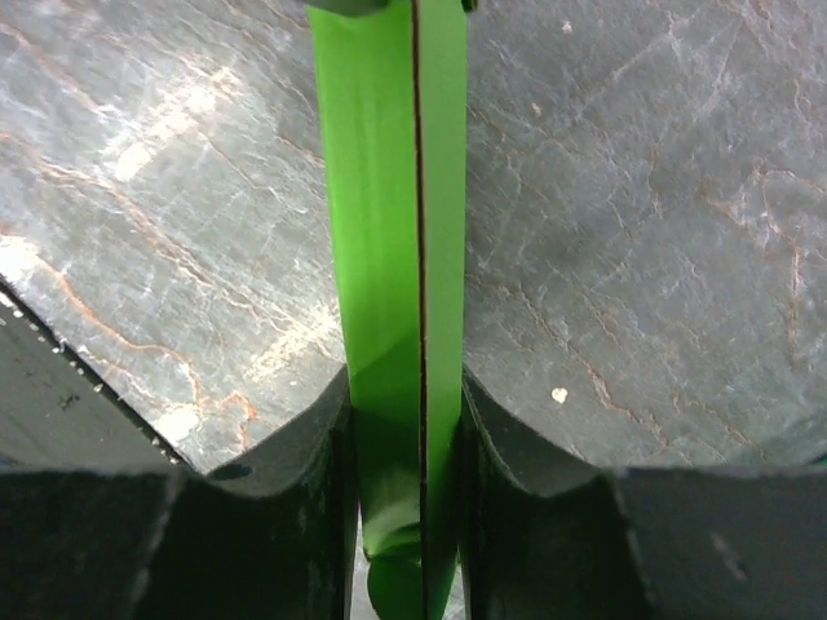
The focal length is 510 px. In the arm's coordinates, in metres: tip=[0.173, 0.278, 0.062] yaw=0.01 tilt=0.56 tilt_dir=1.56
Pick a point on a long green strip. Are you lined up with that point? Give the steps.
Long green strip: at (366, 63)
Spot straight below the gripper: (403, 372)
Gap right in the picture ~ -0.006 m
Gap up in the picture ~ 0.076 m
Picture right, in the arm's axes = (cos(yaw), sin(yaw)) = (cos(0.01), sin(0.01)) = (1.000, 0.010)
Picture up, in the arm's axes = (-sin(yaw), cos(yaw)) = (-0.010, 1.000)
Move = gap right * picture right + gap up * picture up = -0.006 * (1.000, 0.010) + 0.076 * (-0.010, 1.000) = (-0.007, 0.076) m
Goal = tip + move = (0.173, 0.278) + (-0.007, 0.076) = (0.166, 0.354) m
Length of the move = sqrt((-0.007)**2 + 0.076**2) = 0.076 m
Lined up (within 0.02 m)? 0.076 >= 0.02, so no
